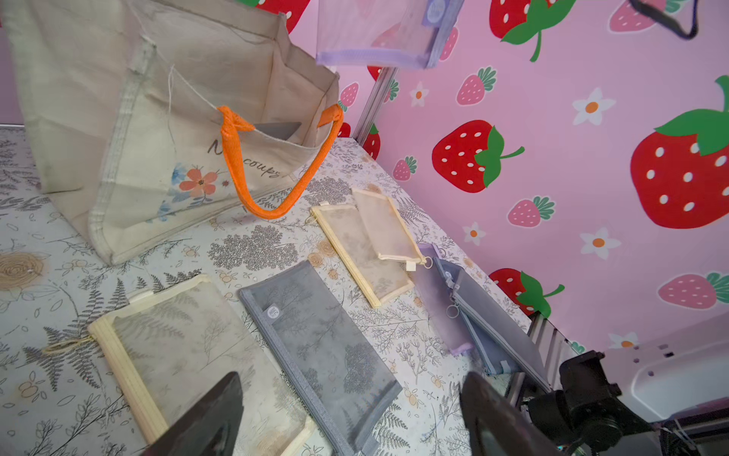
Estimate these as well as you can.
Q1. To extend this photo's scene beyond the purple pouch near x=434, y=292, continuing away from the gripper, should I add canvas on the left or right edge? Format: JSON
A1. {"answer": "right"}

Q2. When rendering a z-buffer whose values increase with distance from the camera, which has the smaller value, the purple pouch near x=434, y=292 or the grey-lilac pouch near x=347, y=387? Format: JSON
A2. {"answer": "the grey-lilac pouch"}

